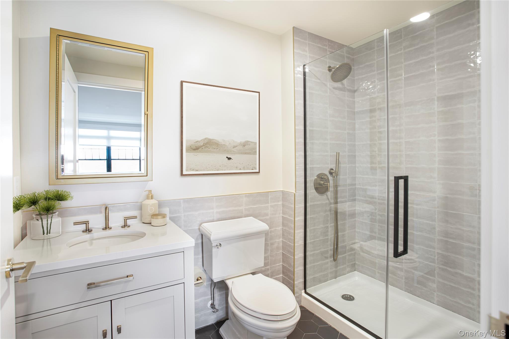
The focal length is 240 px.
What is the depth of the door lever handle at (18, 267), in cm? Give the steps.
Edge pixels: (4, 266), (34, 266)
True size ~ 9.6 cm
Apparent size = 34 - 4 = 30 px
Distance = focal length * true size / apparent size = 240 * 9.6 / 30 = 76.8 cm
